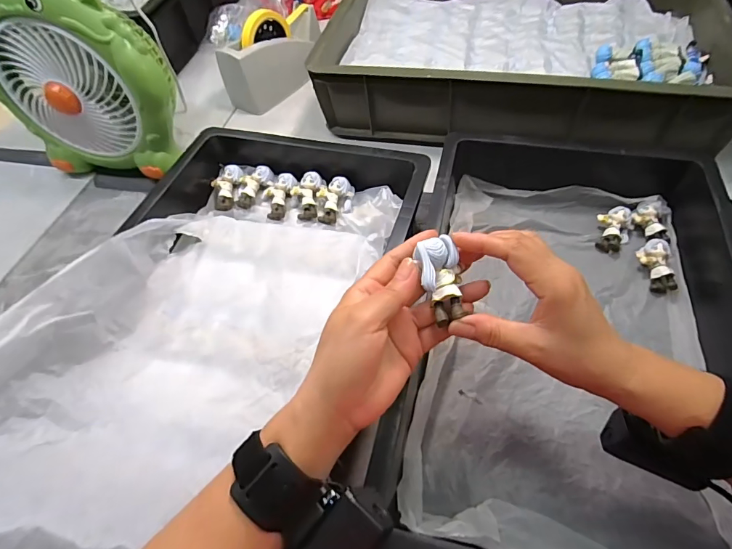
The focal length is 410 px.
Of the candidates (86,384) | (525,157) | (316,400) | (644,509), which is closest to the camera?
(316,400)

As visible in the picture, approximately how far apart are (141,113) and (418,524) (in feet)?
1.776

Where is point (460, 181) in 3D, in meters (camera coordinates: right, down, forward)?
(0.128, -0.124, 0.537)

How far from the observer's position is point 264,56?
658mm

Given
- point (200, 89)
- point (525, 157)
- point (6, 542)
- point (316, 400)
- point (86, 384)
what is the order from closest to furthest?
point (316, 400) < point (6, 542) < point (86, 384) < point (525, 157) < point (200, 89)

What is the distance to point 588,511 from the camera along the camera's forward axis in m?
0.339

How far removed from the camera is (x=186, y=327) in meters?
0.439

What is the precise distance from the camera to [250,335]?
0.420 meters

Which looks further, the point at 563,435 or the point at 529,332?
the point at 563,435

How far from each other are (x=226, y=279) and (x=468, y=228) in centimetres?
28.2

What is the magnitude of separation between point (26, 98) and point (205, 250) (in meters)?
0.323

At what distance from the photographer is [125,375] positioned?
40.6cm

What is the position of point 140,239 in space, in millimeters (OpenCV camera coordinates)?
(-231, -38, 452)

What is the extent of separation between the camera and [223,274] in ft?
1.537

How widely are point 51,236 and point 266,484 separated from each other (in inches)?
20.33

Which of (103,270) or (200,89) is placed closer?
(103,270)

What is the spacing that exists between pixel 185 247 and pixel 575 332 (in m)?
0.429

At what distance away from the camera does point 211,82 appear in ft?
2.453

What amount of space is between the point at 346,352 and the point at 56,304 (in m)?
0.283

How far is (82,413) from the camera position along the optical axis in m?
0.379

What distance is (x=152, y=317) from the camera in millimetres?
447

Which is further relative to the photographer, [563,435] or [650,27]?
[650,27]

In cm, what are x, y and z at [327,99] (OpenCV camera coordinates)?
(-5.3, -25.5, 59.5)
